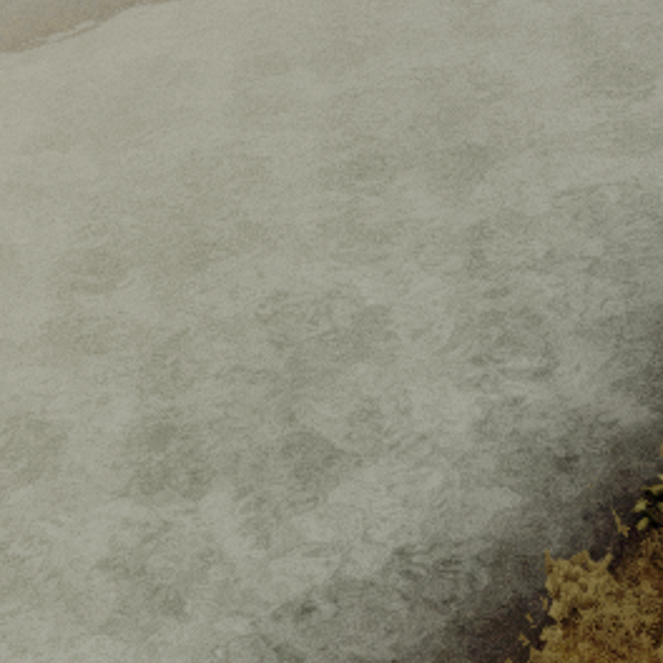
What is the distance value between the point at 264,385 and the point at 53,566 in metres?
3.98

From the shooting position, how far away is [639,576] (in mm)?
8909

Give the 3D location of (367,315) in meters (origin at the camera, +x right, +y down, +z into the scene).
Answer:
(0.47, -0.17, 12.66)

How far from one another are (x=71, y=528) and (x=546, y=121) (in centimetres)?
1116

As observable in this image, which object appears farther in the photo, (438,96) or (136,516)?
(438,96)

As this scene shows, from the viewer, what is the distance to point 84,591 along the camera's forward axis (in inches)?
370

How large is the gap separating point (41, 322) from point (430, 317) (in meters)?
6.46

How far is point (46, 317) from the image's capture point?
13.5 m

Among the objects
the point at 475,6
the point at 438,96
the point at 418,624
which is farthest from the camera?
the point at 475,6

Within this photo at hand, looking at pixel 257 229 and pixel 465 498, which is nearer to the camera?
pixel 465 498

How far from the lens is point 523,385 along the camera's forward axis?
36.9 feet

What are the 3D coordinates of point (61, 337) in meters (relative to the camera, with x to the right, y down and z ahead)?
(-4.55, 0.13, 13.02)

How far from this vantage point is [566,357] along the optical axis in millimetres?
11551

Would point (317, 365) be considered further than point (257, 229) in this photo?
No

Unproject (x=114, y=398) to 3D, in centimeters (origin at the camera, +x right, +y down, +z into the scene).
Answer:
(-333, 104, 1186)

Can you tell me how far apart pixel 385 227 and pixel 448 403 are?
414 cm

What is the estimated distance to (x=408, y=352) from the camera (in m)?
12.0

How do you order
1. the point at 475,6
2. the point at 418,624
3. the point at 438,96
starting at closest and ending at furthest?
1. the point at 418,624
2. the point at 438,96
3. the point at 475,6

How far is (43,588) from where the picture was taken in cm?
945

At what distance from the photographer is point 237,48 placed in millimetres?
20112

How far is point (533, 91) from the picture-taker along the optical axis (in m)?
16.8

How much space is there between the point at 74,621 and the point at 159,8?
714 inches

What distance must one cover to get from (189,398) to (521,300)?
16.5ft
